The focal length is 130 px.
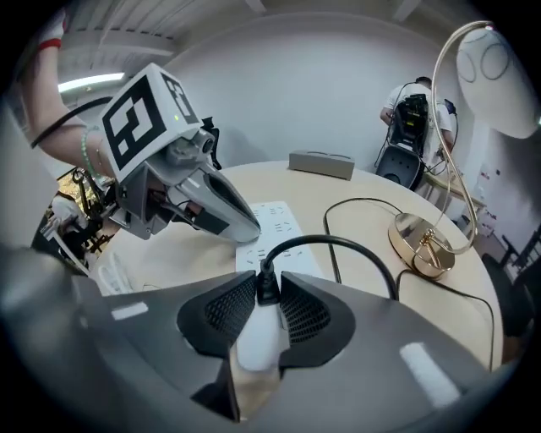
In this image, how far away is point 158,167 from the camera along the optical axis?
0.07m

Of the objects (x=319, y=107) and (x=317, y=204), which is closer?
(x=317, y=204)

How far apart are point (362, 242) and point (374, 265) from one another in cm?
4.7

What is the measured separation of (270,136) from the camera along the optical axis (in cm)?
157.9

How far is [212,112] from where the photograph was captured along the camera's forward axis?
5.064 feet

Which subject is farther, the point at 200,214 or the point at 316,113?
the point at 316,113

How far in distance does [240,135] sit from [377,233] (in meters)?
1.99

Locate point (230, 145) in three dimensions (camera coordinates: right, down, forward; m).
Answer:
(-0.629, -1.062, 1.777)

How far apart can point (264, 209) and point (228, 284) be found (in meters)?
0.16

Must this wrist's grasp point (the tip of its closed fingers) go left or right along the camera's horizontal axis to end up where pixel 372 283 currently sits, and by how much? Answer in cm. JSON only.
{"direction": "right", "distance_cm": 14.0}

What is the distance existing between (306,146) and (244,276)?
1.78 meters

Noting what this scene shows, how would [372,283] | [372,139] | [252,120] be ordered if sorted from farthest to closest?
[252,120], [372,139], [372,283]

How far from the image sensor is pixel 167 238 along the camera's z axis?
194 millimetres

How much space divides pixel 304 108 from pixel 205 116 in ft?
4.90

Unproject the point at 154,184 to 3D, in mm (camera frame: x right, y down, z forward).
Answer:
(-101, -25, 86)

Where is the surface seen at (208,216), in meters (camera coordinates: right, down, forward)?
(-0.057, 0.003, 0.109)

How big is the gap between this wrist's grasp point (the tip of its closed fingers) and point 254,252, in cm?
4.8

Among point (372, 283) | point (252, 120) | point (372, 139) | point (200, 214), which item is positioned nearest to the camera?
point (200, 214)

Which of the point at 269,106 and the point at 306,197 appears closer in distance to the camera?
the point at 306,197

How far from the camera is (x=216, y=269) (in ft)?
0.51

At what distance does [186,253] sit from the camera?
17.3cm

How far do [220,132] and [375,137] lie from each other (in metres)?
2.17

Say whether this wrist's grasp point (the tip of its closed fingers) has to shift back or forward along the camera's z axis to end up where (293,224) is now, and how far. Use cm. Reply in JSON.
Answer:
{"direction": "forward", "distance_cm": 8.7}

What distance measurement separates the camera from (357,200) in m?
0.29

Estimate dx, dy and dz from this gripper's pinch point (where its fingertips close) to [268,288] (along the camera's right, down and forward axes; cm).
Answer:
(0.4, 1.6, 0.1)

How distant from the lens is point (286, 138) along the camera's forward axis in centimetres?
153.5

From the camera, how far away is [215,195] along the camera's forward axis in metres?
0.11
